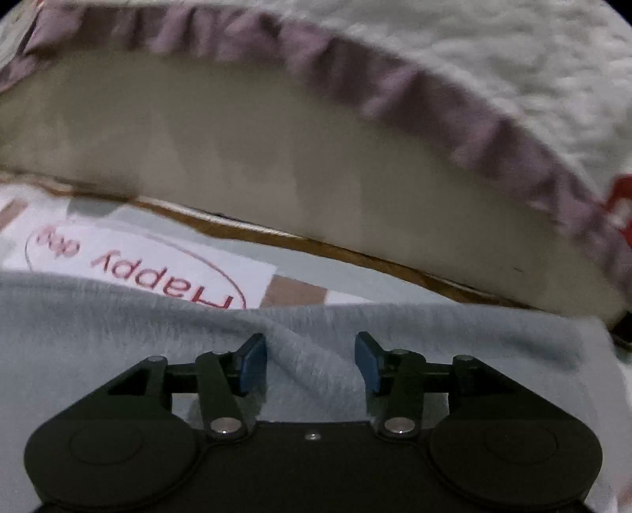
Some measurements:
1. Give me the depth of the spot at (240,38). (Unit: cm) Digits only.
13.9
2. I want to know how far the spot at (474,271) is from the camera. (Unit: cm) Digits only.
21.1
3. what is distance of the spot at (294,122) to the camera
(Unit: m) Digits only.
0.175
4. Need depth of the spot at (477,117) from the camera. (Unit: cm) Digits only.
12.8
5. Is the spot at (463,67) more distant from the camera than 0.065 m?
Yes
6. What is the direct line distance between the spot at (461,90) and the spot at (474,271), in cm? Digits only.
13.8
